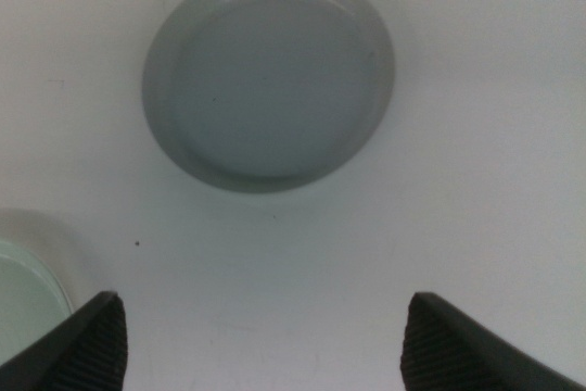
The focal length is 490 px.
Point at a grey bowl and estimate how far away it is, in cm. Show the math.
Location: (268, 77)
Endpoints: (142, 96), (390, 96)
Size in pixels = 390 − 142 = 248 px
Physical size ≈ 18.1 cm
Depth = focal length × physical size / size in pixels = 490 × 18.1 / 248 = 35.8 cm
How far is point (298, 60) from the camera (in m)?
0.376
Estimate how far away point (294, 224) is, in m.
0.340
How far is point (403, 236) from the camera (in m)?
0.324
